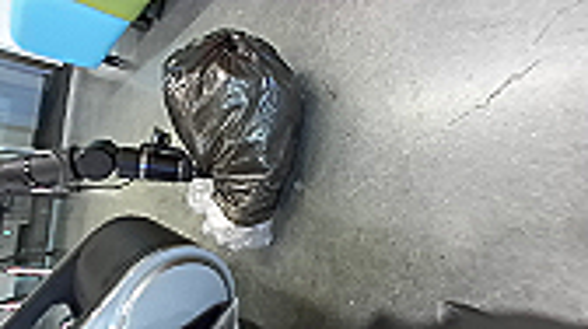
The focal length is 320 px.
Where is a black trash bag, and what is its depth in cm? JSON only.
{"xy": [229, 89], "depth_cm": 48.3}
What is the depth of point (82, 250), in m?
0.415
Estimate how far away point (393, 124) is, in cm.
46.7
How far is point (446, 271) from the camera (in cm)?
38.8
